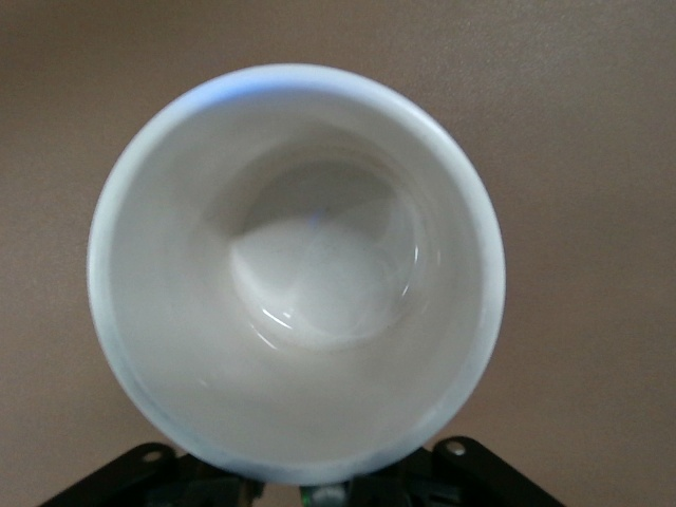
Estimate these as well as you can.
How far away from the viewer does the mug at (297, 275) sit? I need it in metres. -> 0.164m
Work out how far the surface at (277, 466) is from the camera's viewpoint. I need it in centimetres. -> 9.8cm
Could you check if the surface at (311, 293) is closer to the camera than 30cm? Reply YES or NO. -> YES
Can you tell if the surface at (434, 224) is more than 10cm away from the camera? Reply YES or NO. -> YES
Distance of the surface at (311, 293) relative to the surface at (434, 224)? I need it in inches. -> 2.2in
